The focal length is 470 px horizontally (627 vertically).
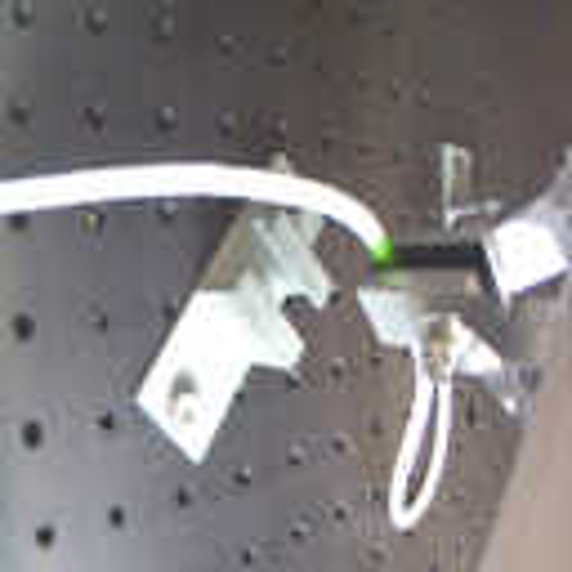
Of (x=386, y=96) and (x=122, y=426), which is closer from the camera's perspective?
(x=122, y=426)

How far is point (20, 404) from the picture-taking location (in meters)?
0.128

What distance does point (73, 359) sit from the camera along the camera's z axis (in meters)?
0.139

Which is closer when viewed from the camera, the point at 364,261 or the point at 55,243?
the point at 55,243

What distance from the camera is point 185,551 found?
0.521 feet

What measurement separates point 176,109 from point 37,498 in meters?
0.110

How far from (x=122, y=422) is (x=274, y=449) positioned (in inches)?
2.50

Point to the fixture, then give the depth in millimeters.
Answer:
[243, 332], 160 millimeters

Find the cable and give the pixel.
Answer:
[203,180]

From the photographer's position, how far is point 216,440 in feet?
0.553

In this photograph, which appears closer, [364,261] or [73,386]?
[73,386]

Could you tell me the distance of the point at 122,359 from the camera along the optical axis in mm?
149

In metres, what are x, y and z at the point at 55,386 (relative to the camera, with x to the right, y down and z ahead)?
(-0.071, 0.024, 0.135)

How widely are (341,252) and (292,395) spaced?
0.053m

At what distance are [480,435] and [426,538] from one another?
0.069 meters

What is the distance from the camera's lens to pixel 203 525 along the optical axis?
0.164 meters

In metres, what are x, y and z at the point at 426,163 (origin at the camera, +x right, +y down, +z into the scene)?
(0.081, -0.051, 0.252)

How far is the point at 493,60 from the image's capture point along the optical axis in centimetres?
30.9

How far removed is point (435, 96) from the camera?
0.258 meters
